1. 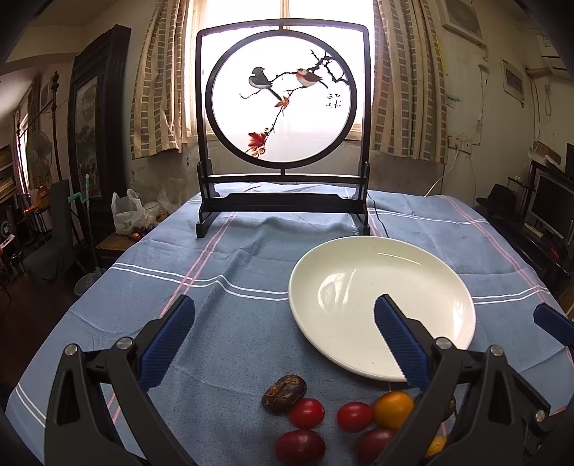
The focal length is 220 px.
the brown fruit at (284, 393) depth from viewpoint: 143 millimetres.
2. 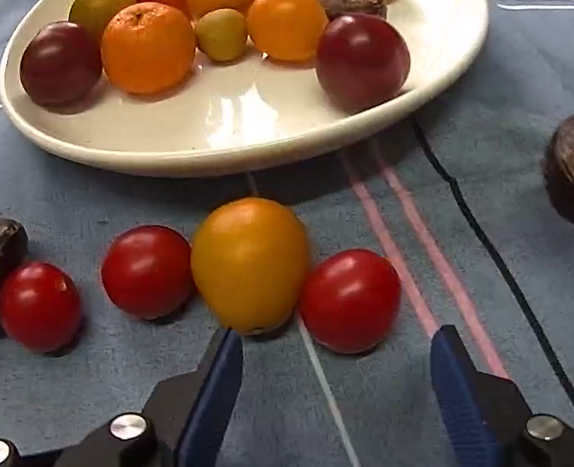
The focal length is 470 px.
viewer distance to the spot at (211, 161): 145 millimetres.
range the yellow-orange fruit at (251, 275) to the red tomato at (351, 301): 28 millimetres.
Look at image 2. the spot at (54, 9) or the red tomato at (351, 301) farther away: The spot at (54, 9).
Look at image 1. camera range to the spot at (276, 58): 322 millimetres.
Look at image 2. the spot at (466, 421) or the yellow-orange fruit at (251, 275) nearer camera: The spot at (466, 421).
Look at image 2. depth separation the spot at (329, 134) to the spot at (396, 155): 39 millimetres.
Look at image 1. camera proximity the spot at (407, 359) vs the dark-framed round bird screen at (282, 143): The spot at (407, 359).
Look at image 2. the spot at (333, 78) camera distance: 172 millimetres.
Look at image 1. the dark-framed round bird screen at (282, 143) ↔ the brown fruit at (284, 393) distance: 407 millimetres.
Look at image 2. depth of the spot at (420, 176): 177 millimetres.
